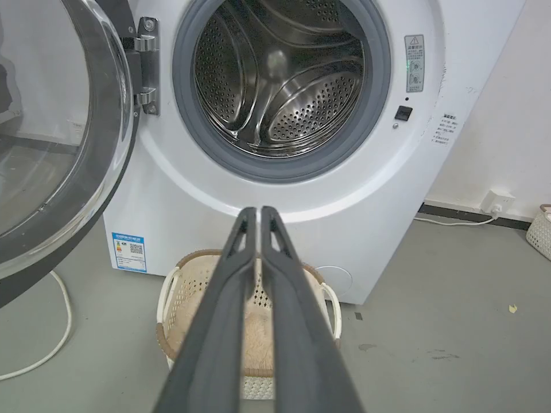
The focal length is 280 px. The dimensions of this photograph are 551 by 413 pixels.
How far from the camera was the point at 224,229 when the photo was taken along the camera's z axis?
562 millimetres

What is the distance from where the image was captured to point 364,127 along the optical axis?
469mm

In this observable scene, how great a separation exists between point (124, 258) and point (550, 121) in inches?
55.74

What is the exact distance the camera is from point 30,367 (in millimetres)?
461

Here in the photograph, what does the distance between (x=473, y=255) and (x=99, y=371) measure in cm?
114.3

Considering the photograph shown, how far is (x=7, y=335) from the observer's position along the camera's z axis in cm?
49.8

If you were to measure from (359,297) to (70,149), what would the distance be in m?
0.639

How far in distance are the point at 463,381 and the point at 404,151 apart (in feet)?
1.721

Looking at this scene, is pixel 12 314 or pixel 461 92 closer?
pixel 461 92

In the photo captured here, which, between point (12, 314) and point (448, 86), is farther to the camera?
point (12, 314)

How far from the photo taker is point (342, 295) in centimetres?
67.1

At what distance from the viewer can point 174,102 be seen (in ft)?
1.466

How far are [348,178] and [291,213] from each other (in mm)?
126

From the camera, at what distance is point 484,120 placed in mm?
970

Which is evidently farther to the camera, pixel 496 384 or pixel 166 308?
pixel 496 384

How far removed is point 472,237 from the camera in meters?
1.103

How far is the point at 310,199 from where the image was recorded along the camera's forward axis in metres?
0.542

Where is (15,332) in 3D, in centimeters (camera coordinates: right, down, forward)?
(-50.0, 24.3, 50.5)

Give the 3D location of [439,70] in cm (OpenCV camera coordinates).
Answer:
(24.2, -20.2, 40.9)

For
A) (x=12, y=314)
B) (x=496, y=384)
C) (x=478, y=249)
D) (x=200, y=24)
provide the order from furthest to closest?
(x=478, y=249)
(x=496, y=384)
(x=12, y=314)
(x=200, y=24)

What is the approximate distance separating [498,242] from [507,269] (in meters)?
0.174

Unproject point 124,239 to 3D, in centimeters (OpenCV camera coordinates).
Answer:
(-32.0, 7.0, 58.2)

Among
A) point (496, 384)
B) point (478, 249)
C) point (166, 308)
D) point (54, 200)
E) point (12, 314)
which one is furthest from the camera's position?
point (478, 249)
